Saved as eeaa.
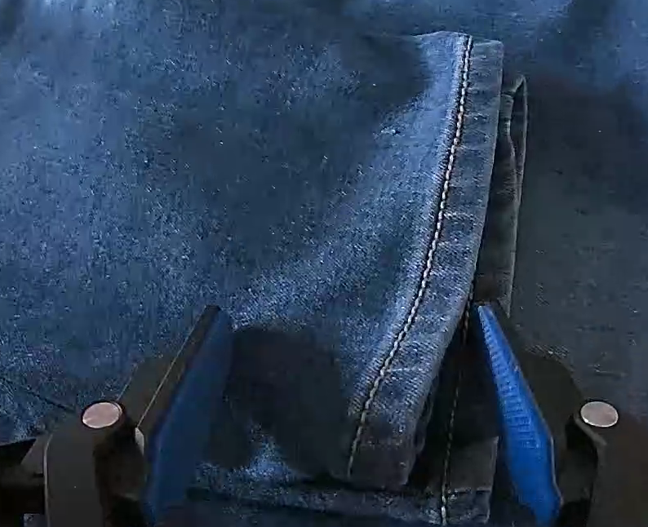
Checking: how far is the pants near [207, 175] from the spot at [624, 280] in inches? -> 4.8
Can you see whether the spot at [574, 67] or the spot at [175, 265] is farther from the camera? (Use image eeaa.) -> spot at [574, 67]
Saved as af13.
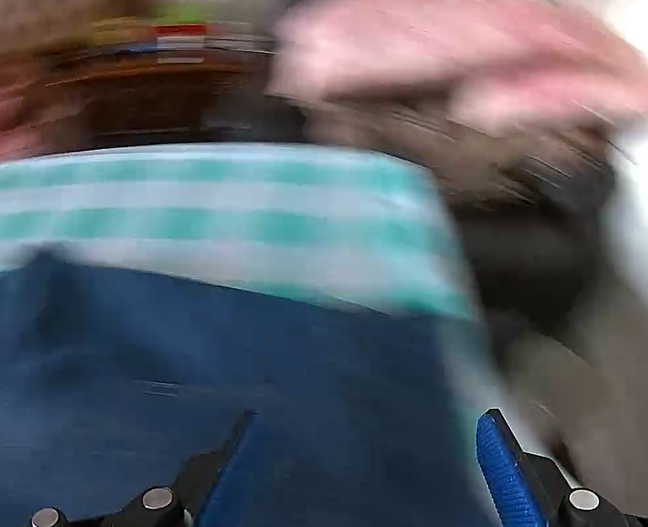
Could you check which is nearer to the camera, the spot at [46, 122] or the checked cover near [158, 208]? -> checked cover near [158, 208]
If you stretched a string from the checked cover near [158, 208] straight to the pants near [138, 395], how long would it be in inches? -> 9.3
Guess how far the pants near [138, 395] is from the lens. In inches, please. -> 9.3
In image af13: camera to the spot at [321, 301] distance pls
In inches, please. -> 13.0
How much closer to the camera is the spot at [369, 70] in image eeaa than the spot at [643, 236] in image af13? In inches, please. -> 21.2
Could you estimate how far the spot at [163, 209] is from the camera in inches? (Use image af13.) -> 16.3
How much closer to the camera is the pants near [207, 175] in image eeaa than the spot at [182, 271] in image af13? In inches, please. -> 8.1
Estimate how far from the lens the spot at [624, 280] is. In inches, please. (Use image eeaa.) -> 4.9
